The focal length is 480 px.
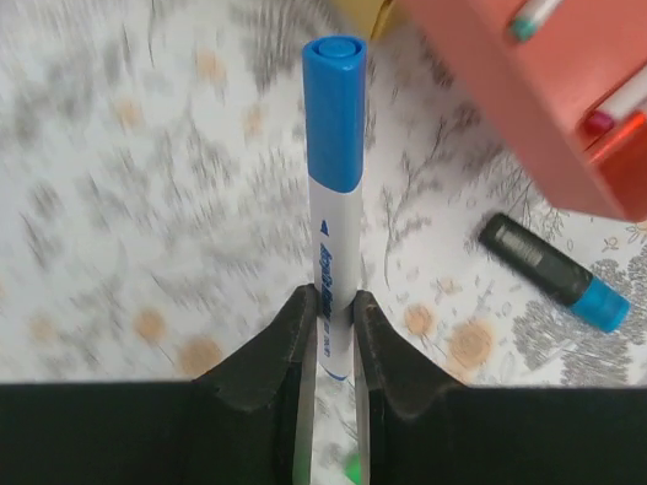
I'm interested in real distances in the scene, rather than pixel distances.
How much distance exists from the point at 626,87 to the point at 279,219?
0.201 metres

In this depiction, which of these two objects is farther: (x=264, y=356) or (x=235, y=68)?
(x=235, y=68)

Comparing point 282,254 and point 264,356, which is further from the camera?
point 282,254

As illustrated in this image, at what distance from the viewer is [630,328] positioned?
0.317 metres

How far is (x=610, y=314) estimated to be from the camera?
29.7 centimetres

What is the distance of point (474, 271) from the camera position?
1.021 feet

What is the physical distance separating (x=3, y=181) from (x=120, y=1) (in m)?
0.131

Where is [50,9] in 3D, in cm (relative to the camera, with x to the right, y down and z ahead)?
(-16.4, -14.1, 29.2)

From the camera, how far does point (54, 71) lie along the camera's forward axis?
0.295 m

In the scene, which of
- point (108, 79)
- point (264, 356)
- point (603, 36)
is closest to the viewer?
point (264, 356)

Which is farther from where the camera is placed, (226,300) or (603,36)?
(226,300)

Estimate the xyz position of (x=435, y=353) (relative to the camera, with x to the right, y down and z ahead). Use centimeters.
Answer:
(7.4, 7.3, 31.5)

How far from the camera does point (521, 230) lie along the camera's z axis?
11.72 inches

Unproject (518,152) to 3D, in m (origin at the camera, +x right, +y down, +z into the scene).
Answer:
(0.091, -0.042, 0.220)

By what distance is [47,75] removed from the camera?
29.5cm

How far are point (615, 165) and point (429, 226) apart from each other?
0.115 meters

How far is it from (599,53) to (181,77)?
0.765 ft

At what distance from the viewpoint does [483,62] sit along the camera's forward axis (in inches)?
7.54

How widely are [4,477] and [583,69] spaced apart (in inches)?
10.58

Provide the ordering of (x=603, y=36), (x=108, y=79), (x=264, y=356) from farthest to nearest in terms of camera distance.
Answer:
1. (x=108, y=79)
2. (x=603, y=36)
3. (x=264, y=356)

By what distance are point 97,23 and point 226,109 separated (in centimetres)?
9.2

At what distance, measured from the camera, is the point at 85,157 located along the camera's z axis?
300 millimetres

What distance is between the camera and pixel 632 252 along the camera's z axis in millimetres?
313
